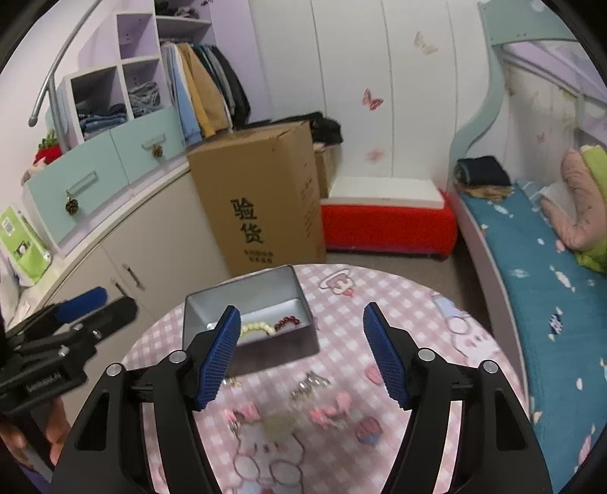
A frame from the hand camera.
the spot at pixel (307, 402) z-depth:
21.5 cm
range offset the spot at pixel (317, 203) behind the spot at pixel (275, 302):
78.6 cm
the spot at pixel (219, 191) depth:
89.9 cm
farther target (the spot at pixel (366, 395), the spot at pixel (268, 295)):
the spot at pixel (268, 295)
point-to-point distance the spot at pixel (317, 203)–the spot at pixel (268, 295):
86.1 cm
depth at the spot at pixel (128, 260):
64.6 cm
